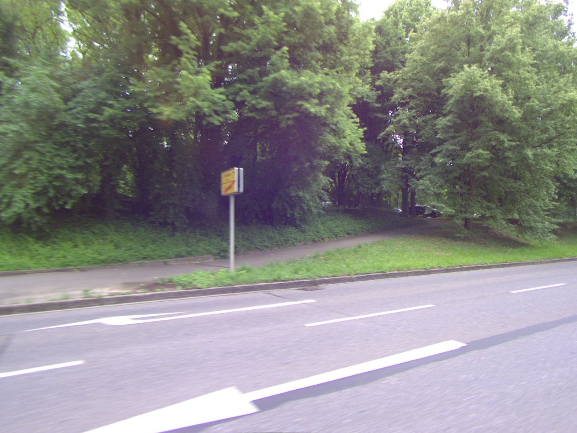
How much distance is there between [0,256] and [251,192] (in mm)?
10466

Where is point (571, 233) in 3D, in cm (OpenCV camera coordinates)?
(2146, 124, 2769)

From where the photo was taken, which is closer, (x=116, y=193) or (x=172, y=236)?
(x=172, y=236)

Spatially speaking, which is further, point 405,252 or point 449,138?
point 449,138

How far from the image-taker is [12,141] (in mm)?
9490

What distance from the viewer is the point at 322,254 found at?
41.5 ft

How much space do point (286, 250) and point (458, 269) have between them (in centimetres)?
625

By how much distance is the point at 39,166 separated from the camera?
392 inches

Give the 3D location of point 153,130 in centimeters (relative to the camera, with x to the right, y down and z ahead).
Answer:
(-477, -289, 1236)

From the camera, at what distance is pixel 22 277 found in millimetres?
7849

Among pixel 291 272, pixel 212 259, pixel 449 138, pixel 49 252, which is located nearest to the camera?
pixel 291 272

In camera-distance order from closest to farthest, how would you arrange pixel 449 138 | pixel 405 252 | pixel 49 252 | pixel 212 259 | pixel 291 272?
pixel 291 272, pixel 49 252, pixel 212 259, pixel 405 252, pixel 449 138

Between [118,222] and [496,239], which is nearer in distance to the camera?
[118,222]

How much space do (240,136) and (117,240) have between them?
20.2 ft

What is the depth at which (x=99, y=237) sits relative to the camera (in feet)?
38.3

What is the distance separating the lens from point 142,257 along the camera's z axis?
36.8ft

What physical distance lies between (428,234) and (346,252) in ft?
25.6

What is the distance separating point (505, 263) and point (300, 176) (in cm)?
838

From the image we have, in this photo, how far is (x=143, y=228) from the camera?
528 inches

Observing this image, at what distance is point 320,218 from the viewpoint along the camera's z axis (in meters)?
21.7

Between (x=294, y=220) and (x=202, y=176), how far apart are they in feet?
20.6

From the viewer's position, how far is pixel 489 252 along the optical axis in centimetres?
1509

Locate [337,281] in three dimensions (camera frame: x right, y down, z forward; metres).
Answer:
(1.25, 1.61, 9.10)
